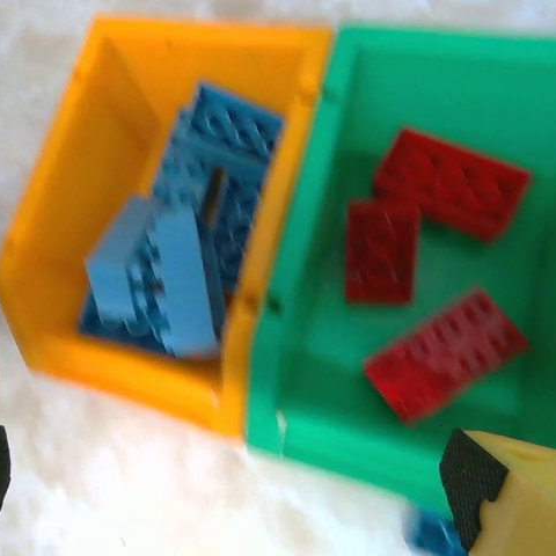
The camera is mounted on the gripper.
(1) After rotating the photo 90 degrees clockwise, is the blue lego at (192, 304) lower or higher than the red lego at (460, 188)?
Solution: Higher
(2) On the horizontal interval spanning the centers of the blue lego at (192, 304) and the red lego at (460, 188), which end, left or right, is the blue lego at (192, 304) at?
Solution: Left
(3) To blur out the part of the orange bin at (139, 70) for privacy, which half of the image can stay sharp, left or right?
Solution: Right
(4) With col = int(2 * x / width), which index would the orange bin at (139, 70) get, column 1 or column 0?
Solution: Column 0
